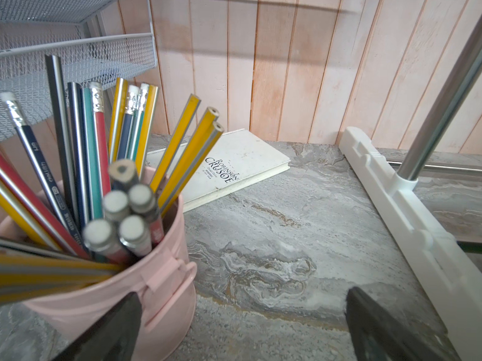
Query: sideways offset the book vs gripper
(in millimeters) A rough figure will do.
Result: left: 3 millimetres
